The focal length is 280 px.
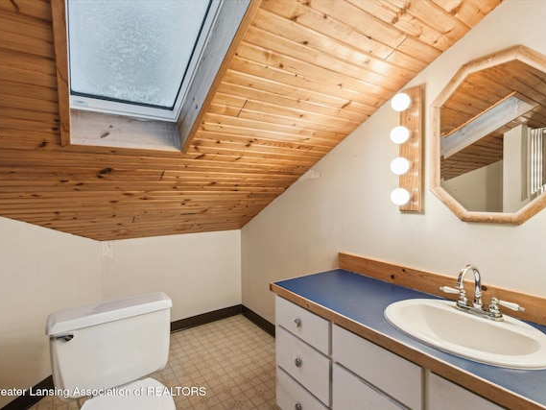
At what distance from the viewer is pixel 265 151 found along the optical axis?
1799mm

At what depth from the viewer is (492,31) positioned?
1253mm

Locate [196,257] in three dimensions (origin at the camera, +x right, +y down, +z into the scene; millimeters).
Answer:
(-806, 552, 2855)

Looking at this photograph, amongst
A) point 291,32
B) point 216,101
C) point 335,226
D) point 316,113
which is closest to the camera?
point 291,32

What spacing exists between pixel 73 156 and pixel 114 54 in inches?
22.3

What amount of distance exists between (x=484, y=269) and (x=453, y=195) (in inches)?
14.5

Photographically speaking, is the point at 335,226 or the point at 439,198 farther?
the point at 335,226

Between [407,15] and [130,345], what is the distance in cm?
198

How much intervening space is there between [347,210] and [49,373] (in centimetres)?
242

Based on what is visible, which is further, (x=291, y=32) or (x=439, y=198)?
(x=439, y=198)

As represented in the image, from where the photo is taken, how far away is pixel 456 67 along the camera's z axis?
1380 mm

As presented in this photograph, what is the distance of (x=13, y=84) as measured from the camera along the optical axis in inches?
38.4

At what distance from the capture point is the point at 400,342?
98cm

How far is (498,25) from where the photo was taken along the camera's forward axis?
4.05ft

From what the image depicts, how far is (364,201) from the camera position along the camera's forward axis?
1.81 metres

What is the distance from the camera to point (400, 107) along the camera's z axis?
1.53 m

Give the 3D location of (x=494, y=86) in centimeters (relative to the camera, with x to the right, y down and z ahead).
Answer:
(100, -53, 128)

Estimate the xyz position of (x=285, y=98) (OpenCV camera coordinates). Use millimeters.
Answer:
(62, -549, 1421)

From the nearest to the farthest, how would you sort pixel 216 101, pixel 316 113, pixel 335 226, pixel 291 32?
pixel 291 32, pixel 216 101, pixel 316 113, pixel 335 226

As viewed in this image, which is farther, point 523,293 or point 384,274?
point 384,274

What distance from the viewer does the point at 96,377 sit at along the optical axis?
50.8 inches

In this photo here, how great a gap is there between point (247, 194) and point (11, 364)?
74.4 inches

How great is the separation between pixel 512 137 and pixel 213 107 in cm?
136
